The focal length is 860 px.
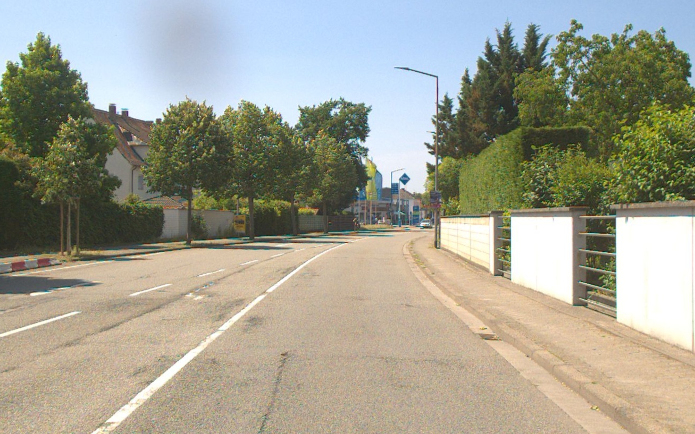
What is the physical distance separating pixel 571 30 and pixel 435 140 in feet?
48.3

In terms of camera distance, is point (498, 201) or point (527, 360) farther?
point (498, 201)

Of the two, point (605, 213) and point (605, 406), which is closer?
point (605, 406)

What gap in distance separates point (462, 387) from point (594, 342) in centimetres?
321

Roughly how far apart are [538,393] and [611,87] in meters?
46.5

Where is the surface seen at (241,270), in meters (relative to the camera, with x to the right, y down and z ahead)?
(-3.07, 1.49, 24.90)

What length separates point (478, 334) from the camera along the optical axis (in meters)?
11.6

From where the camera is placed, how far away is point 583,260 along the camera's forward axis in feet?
54.4

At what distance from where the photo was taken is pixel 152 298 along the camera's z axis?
16.6 m

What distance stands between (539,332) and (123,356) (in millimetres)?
5297

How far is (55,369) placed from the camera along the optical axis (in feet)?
28.1

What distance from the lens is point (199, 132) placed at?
4353 cm

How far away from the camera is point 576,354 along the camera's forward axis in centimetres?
941

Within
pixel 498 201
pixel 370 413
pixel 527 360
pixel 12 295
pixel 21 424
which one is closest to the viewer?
pixel 21 424

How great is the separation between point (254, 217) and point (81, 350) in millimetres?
57854

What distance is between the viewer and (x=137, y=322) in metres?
12.6

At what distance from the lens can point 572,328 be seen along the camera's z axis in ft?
38.1

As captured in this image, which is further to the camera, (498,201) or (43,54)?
(43,54)

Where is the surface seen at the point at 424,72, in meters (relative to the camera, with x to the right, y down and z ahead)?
(3.93, -7.04, 43.96)

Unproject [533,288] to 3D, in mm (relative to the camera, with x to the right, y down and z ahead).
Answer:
(3815, 1397, 17669)

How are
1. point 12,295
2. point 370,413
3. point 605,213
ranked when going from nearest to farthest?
1. point 370,413
2. point 605,213
3. point 12,295

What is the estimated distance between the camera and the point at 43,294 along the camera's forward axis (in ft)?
56.1

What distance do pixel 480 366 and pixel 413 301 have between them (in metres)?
7.04
